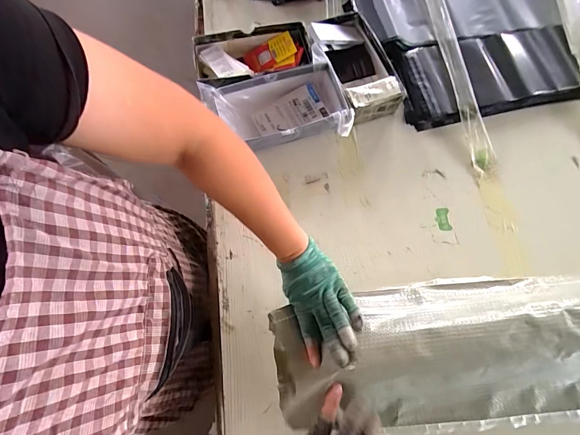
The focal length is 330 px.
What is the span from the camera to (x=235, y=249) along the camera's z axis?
548 millimetres

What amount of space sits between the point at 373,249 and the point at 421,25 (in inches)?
17.66

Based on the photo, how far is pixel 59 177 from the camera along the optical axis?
223mm

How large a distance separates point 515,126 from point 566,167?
0.108 metres

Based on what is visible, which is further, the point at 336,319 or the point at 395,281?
the point at 395,281

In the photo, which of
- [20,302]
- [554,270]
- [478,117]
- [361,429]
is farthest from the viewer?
[478,117]

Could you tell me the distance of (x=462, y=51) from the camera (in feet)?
2.069

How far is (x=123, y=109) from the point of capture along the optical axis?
0.306m

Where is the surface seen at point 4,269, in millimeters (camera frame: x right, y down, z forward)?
(-163, 30, 188)

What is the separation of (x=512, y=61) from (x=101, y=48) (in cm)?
70.2

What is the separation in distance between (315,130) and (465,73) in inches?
11.89

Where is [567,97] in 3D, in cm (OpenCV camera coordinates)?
(49.9, -21.6, 60.2)

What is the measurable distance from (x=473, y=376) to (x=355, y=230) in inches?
10.11

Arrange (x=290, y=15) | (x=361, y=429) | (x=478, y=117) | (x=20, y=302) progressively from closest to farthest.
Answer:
(x=20, y=302) < (x=361, y=429) < (x=478, y=117) < (x=290, y=15)

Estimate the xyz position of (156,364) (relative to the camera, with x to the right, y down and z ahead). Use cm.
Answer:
(-12.5, 13.7, 31.0)

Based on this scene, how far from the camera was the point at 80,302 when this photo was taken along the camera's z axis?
9.51 inches

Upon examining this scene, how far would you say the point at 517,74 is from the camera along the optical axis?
63.2 centimetres

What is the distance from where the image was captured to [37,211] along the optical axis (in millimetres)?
210

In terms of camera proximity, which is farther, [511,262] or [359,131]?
[359,131]

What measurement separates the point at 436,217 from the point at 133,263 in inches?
18.66

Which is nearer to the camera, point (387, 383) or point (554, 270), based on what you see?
point (387, 383)

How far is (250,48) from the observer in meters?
0.654

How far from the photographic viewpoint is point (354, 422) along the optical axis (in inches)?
15.21
